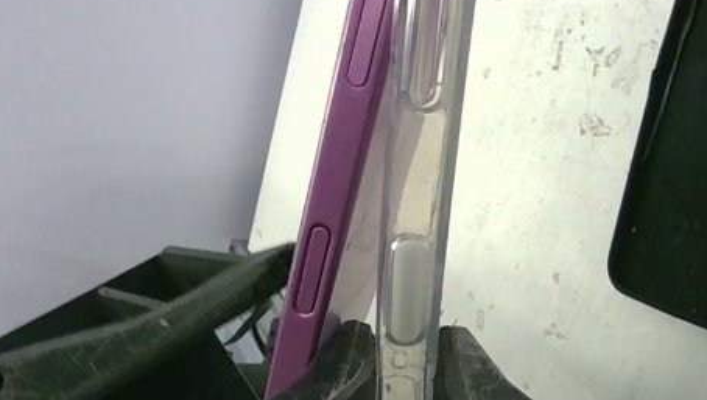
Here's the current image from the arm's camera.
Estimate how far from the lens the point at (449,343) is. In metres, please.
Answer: 0.120 m.
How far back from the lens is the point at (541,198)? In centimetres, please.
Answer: 33.8 cm.
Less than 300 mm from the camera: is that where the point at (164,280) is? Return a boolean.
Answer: True
